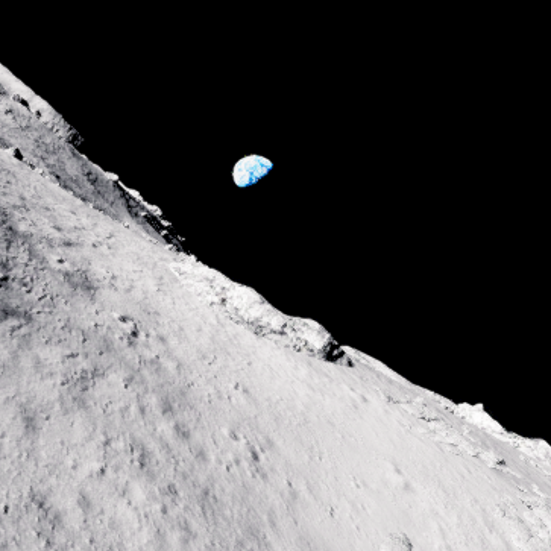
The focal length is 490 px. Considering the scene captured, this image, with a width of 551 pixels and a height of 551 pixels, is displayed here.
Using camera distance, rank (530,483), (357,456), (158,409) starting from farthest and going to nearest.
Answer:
(530,483), (357,456), (158,409)

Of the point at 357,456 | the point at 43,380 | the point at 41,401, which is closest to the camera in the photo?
the point at 41,401

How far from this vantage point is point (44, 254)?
23489mm

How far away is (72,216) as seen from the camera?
37.4m

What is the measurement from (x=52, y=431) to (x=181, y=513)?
3.77 m

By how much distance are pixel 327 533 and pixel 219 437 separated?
4.91 meters

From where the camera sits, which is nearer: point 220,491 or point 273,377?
point 220,491

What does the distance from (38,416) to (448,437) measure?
24525 mm

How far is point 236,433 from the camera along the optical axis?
61.0 feet

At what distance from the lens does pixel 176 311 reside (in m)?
28.9

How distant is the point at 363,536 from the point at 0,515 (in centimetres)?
1179

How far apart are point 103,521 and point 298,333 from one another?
78.6 ft

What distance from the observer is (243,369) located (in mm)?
25667

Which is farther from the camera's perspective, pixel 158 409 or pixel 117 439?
pixel 158 409

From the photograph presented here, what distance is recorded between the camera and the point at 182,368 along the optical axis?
70.2ft

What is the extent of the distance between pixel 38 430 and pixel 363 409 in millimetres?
20179

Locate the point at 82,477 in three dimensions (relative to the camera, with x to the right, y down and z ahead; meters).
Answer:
(-4.33, 4.70, 11.72)

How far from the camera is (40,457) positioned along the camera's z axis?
11.4 meters

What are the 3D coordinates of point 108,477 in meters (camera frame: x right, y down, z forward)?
(-3.95, 4.96, 12.29)

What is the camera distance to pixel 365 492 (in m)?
19.5

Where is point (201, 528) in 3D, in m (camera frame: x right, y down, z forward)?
(-1.81, 6.50, 12.54)

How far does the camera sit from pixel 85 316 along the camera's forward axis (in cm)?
2006
